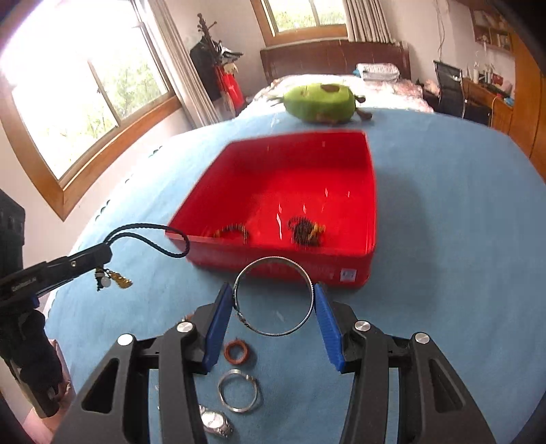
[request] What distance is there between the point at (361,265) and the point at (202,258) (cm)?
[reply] 18.9 centimetres
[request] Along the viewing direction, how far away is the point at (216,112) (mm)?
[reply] 1925 millimetres
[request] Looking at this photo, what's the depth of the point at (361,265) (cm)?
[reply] 17.1 centimetres
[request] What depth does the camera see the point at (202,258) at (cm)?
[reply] 25.7 centimetres
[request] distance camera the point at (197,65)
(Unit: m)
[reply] 1.523 metres
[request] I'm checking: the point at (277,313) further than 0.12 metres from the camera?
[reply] Yes
